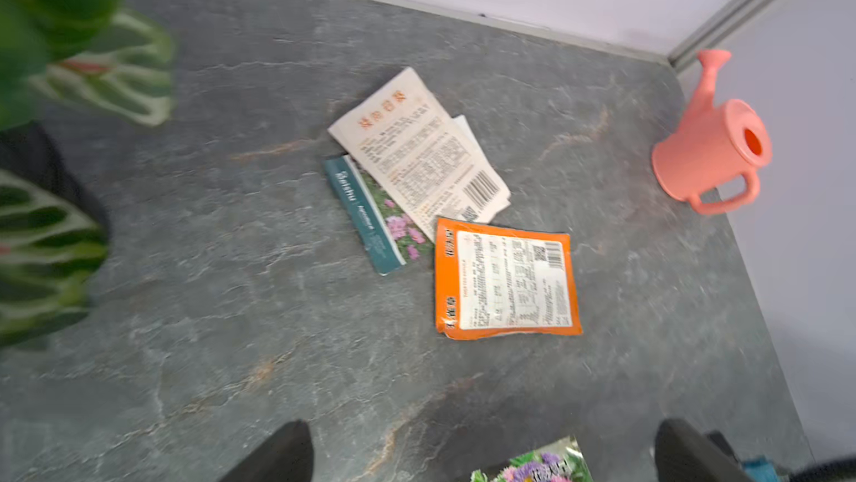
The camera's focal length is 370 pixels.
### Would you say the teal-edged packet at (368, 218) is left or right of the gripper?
left

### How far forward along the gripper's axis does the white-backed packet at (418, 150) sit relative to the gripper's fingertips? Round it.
32 centimeters

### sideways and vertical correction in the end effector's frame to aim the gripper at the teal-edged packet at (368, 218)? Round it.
left 10 centimeters, then down 6 centimeters

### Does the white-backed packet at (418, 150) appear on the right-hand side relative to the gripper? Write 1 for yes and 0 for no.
0

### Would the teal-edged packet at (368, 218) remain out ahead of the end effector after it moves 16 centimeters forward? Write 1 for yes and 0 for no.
1

